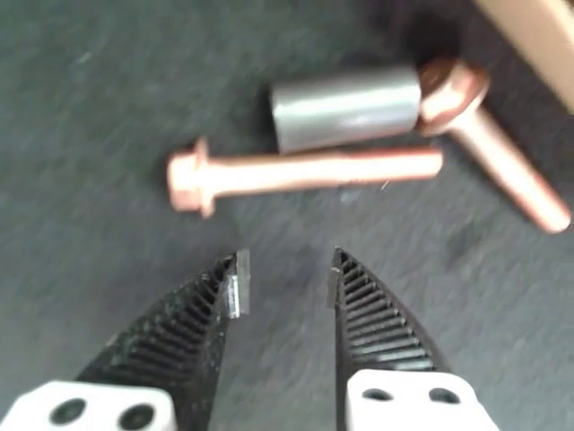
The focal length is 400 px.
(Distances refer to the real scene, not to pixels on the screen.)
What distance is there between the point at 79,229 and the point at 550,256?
154mm

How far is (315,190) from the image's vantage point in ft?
0.41

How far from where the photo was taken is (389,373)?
0.271 ft

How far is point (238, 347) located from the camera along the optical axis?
15.3 centimetres

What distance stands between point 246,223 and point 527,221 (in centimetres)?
8.9

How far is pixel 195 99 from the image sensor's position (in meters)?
0.11

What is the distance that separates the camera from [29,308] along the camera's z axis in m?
0.15

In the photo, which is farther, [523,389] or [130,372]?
[523,389]

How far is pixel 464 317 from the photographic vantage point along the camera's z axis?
145 millimetres

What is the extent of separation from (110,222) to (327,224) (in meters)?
0.07

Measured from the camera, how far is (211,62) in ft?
0.36

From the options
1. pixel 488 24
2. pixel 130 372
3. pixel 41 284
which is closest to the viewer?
pixel 130 372

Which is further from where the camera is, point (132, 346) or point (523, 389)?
point (523, 389)

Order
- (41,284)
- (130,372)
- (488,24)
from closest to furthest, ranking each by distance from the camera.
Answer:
(130,372)
(488,24)
(41,284)

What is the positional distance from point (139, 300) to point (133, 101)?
69 millimetres

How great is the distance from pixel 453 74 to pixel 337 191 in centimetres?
4.5

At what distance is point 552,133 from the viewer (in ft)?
0.38

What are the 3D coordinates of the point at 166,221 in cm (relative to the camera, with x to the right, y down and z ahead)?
(-3.9, 0.2, 13.0)

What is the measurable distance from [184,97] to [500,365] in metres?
0.15

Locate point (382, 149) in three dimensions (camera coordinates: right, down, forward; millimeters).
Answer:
(28, -19, 119)

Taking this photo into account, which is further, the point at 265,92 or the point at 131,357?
the point at 265,92

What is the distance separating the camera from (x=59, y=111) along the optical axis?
0.381 feet

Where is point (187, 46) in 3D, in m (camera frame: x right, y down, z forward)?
(-0.026, -0.044, 0.107)
